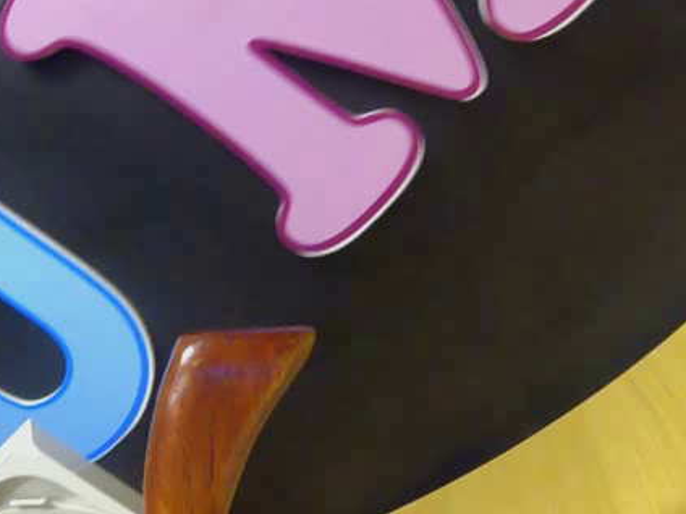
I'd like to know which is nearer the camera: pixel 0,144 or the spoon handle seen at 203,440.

The spoon handle seen at 203,440.

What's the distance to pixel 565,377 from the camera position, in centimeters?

43.4 cm.

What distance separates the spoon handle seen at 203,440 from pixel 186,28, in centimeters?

I get 28.0 cm.

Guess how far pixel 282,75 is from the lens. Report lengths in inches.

Depth: 11.7 in.

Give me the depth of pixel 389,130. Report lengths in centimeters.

About 31.8 cm from the camera.

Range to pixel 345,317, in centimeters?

I'd say 36.9 cm.

